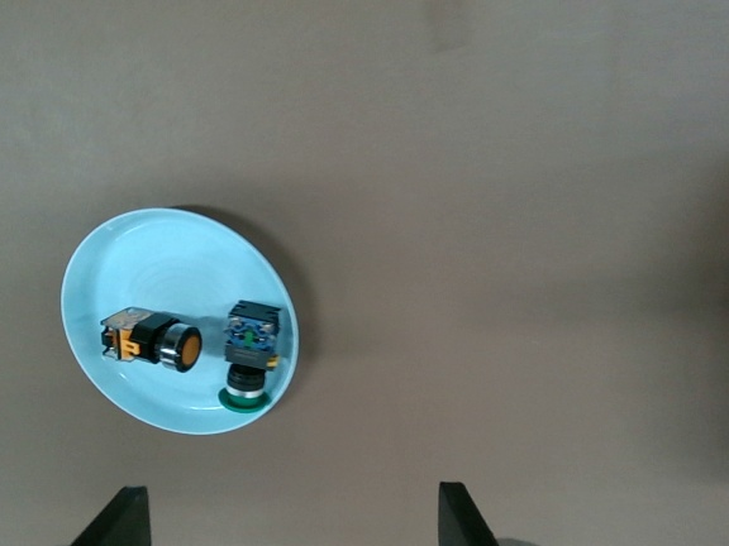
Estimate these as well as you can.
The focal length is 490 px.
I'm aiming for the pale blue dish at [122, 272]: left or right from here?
left

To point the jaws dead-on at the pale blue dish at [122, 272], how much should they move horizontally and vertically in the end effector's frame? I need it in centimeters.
14.8 left, 7.2 up

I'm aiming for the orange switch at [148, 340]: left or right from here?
left

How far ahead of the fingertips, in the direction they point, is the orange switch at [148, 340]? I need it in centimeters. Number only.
18.6

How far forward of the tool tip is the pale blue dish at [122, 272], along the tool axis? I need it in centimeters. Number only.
21.8

